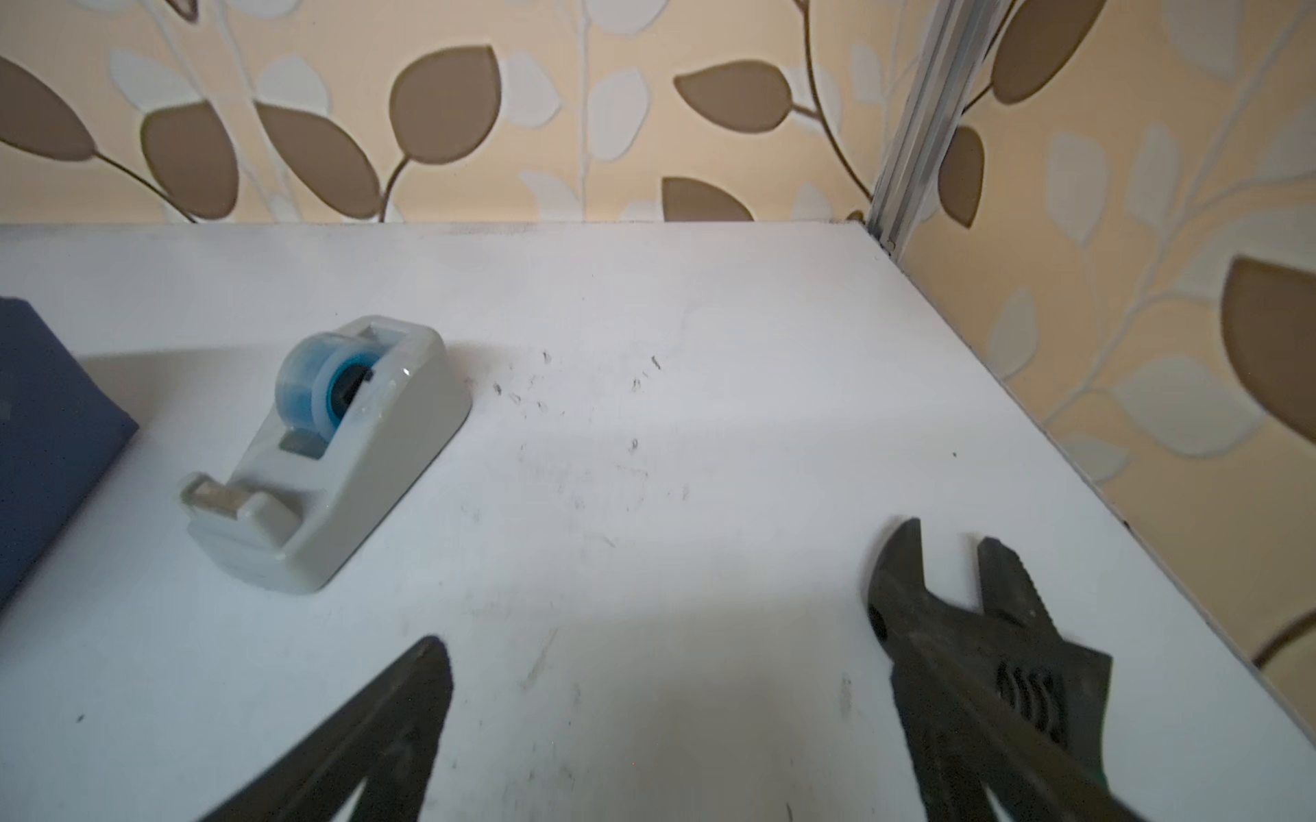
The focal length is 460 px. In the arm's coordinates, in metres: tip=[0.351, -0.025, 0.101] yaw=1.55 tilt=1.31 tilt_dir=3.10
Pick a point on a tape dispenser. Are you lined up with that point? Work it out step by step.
Tape dispenser: at (326, 456)
Spot straight below the gripper: (653, 775)
Gap right in the picture ≈ -0.141 m
Gap up in the picture ≈ 0.093 m
Picture right, in the arm's axes = (cos(yaw), sin(yaw)) = (cos(1.55), sin(1.55)) = (0.021, 1.000)
Picture up, in the arm's axes = (-sin(yaw), cos(yaw)) = (-1.000, 0.021)
Move = gap right * picture right + gap up * picture up = -0.141 * (0.021, 1.000) + 0.093 * (-1.000, 0.021) = (-0.096, -0.139) m
New position = tip + move = (0.351, -0.025) + (-0.096, -0.139) = (0.255, -0.164) m
Length of the move = sqrt((-0.096)^2 + (-0.139)^2) = 0.169 m
Lined up (within 0.02 m)? 0.169 >= 0.02, so no
